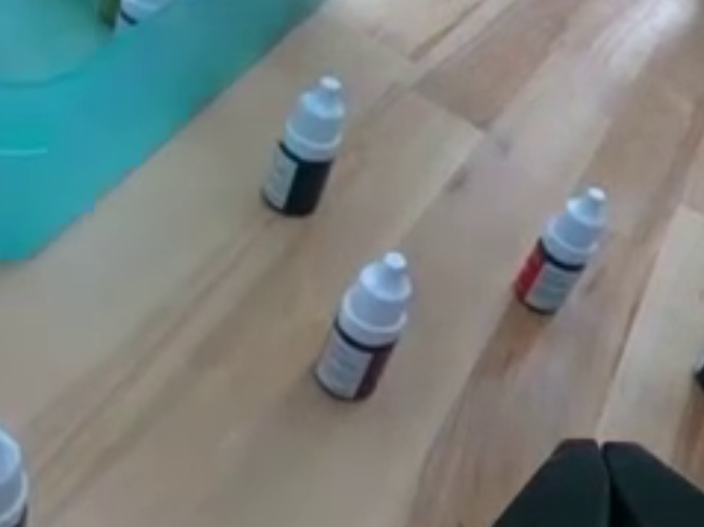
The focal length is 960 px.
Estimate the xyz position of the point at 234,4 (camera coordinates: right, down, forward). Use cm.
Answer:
(-3.7, -8.6, 33.8)

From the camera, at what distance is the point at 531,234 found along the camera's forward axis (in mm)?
371

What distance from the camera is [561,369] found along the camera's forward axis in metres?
0.318

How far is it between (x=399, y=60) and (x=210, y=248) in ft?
0.535

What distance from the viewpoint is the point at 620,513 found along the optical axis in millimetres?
81

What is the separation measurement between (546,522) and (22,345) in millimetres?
214

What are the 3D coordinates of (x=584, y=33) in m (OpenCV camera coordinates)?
(0.129, -0.127, 0.522)

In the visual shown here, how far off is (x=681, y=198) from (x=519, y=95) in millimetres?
90

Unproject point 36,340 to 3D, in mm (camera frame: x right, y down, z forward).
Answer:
(-82, 21, 271)

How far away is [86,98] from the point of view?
26.7cm

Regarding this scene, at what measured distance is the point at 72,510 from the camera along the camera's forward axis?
236 mm

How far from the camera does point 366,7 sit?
0.462 meters

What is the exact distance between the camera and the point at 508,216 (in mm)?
374

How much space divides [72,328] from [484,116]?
0.216 m

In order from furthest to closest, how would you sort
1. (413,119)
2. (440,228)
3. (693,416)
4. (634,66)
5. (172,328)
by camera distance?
(634,66)
(413,119)
(440,228)
(693,416)
(172,328)

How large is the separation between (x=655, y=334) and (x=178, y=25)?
196 millimetres

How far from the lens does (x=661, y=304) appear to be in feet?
1.186

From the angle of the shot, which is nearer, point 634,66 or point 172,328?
point 172,328

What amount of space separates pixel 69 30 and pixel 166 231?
0.108 m

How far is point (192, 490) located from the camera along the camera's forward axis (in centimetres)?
24.8

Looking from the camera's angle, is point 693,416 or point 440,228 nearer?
point 693,416

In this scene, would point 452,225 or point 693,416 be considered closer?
point 693,416

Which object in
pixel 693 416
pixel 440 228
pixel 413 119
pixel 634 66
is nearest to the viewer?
pixel 693 416
